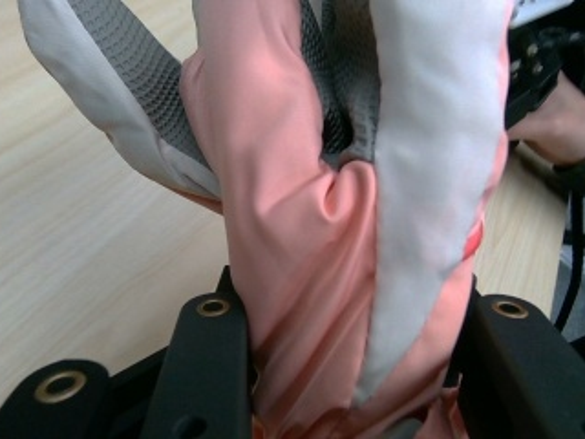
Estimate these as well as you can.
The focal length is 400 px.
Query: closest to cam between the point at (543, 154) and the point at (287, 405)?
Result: the point at (287, 405)
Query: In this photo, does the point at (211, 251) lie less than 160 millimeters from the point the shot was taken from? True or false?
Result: false
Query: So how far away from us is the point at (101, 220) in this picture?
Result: about 226 millimeters
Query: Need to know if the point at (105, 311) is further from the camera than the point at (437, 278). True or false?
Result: true
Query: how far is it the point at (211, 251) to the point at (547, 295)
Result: about 284 millimeters
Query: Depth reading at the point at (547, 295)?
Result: about 330 millimeters
